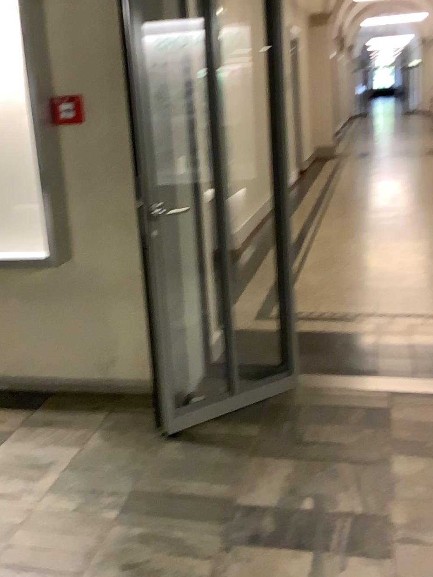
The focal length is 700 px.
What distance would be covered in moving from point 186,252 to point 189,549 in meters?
1.58

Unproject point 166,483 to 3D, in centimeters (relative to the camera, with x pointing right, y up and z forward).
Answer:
(-20, -79, 293)

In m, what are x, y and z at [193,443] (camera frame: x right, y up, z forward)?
(-0.11, -0.70, 3.24)

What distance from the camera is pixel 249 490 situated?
2.85 metres

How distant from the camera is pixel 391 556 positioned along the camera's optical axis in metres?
2.42

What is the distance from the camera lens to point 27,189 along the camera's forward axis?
11.6 ft

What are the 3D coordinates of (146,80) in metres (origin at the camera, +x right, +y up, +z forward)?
(-0.34, 1.00, 3.30)

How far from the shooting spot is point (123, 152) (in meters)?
3.41

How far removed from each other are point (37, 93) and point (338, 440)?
7.01 ft

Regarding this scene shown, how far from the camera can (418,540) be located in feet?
8.20

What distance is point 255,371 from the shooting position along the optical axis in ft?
12.6

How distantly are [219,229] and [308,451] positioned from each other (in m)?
1.08

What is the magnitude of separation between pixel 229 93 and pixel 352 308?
2.03 metres

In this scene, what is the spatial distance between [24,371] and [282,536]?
1873 mm

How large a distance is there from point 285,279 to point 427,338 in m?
1.28

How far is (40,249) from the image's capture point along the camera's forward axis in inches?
141

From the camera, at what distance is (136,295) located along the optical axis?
3620 millimetres

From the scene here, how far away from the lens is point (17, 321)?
378cm

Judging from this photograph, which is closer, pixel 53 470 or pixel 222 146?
pixel 53 470
